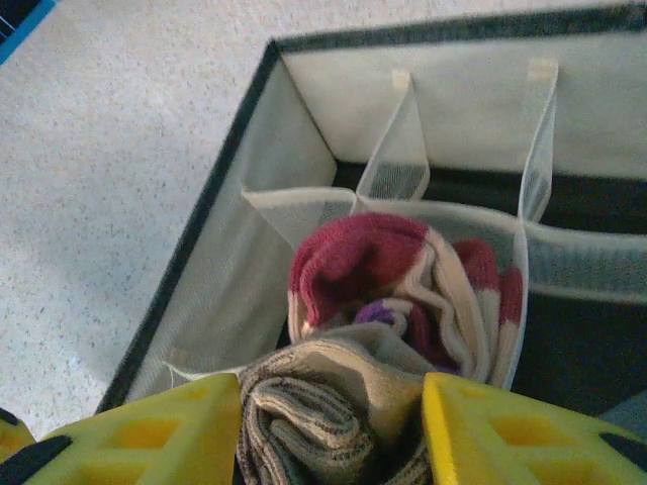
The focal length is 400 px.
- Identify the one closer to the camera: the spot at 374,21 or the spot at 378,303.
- the spot at 378,303
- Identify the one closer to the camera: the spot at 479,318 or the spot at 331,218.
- the spot at 479,318
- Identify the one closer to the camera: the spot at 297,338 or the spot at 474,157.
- the spot at 297,338
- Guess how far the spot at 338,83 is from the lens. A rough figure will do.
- approximately 8 inches
